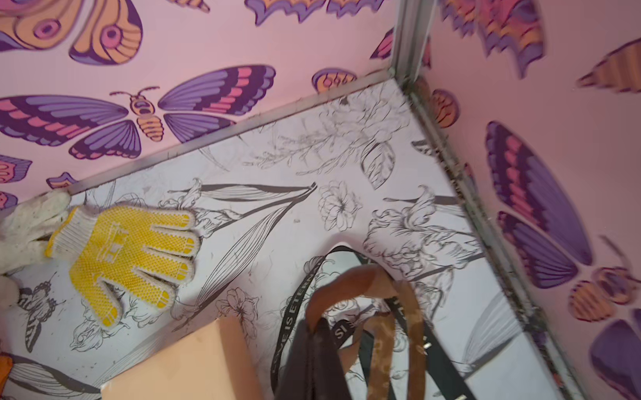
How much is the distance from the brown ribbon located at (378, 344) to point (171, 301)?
The distance from the brown ribbon located at (378, 344) to point (171, 301) is 25.6 centimetres.
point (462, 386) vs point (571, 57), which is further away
As for point (462, 386) and point (571, 57), the farther away is point (462, 386).
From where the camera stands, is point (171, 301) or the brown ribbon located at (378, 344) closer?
Between point (171, 301) and the brown ribbon located at (378, 344), the one more in the foreground is the brown ribbon located at (378, 344).
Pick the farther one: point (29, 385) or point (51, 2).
Of point (29, 385) and point (51, 2), the camera is farther from point (29, 385).
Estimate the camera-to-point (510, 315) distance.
Measured from the camera, point (510, 315) is 28.6 centimetres away.
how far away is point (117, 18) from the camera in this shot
In this image, the depth of point (117, 18) is roughly 26.3 centimetres.
